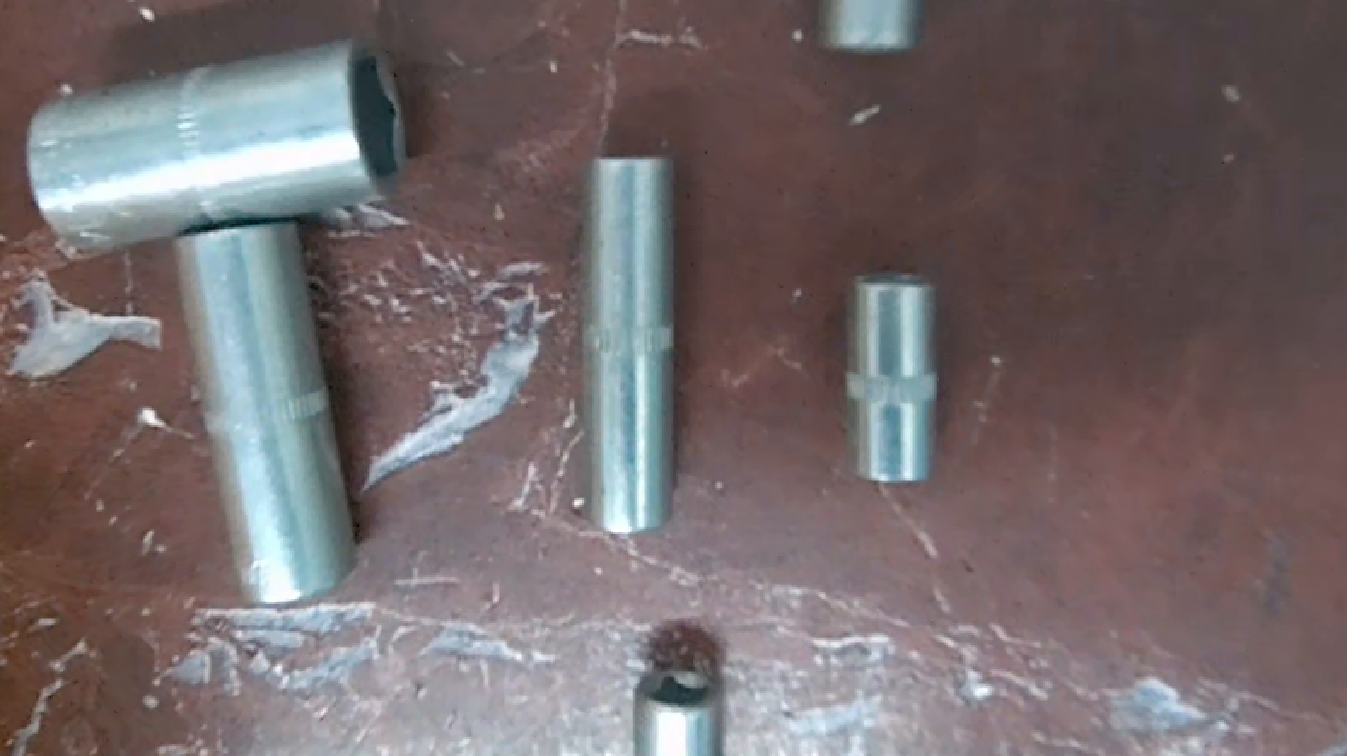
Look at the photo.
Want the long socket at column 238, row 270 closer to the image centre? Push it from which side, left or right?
Left
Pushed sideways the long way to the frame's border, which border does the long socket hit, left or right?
Right
